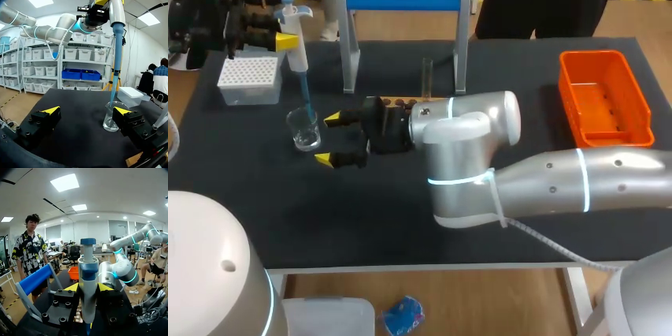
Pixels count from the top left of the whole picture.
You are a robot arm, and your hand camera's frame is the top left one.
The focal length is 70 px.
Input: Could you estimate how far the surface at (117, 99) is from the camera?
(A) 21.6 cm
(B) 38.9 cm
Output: B
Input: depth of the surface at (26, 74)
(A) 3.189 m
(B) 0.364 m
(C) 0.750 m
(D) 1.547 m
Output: D
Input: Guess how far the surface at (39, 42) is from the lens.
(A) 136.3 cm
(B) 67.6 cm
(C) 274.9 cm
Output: A
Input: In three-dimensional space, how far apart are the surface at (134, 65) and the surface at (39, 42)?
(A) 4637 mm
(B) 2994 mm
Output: B
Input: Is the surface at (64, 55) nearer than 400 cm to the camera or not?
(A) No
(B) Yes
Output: B
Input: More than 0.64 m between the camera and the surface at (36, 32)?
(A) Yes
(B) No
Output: B
